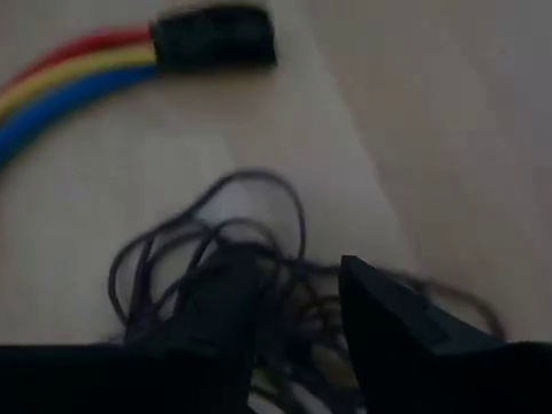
Measure the straight-line distance from the spot at (470,221) to the spot at (538,286). Use mm. Roughly 29 mm.
Determine the distance from the spot at (190,127) to the spot at (415,168). Use mm. Close to 79 mm.
what is distance of the spot at (415,168) to the camera
Use mm. It's about 127 mm away.
I'd like to know the distance between the spot at (420,167) and the spot at (334,176). Use mm. Close to 29 mm.
What distance separates the spot at (420,167) from the camera (mm)? That's 127 mm.
What is the distance between the camera and the spot at (334,176) (mm)? The depth is 128 mm.
